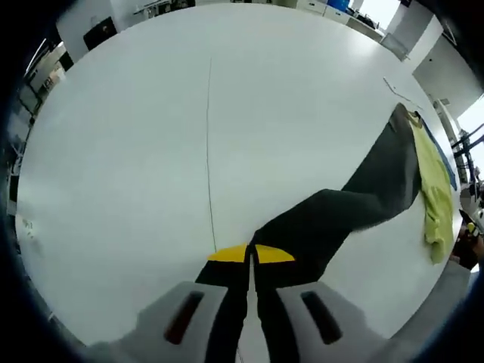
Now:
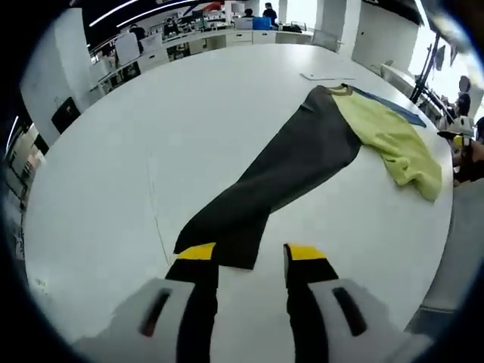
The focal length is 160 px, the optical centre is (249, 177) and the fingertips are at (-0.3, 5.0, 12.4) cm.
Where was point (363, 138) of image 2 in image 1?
[423, 184]
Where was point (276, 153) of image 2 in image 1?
[367, 173]
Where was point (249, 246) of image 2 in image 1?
[319, 263]
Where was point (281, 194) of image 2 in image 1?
[364, 218]
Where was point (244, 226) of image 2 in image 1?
[320, 236]
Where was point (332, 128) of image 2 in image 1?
[410, 162]
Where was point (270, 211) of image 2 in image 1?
[349, 233]
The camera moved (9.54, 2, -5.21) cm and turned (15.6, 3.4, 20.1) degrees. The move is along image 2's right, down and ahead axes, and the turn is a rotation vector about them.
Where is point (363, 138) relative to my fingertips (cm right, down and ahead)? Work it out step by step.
In image 1: (423, 184)
Lens distortion: too large to triangulate
Depth ≈ 22.7 cm
Right of the camera ≈ 20.4 cm
Down from the camera ≈ -6.9 cm
Offset = (right, down, depth) - fingertips = (20.4, -6.9, 22.7) - (-0.3, 5.0, 12.4) = (20.7, -11.9, 10.3) cm
Would closing now pinch that exact spot? no
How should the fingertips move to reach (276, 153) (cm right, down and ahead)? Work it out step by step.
In image 1: (367, 173)
Lens distortion: too large to triangulate
Depth ≈ 22.0 cm
Right of the camera = (x - centre x) · depth / focal length = (276 - 249) · 22.0 / 160 = 3.7 cm
Down from the camera = (y - centre y) · depth / focal length = (153 - 177) · 22.0 / 160 = -3.3 cm
Offset = (right, down, depth) - fingertips = (3.7, -3.3, 22.0) - (-0.3, 5.0, 12.4) = (4.0, -8.3, 9.6) cm
Would closing now pinch that exact spot? no
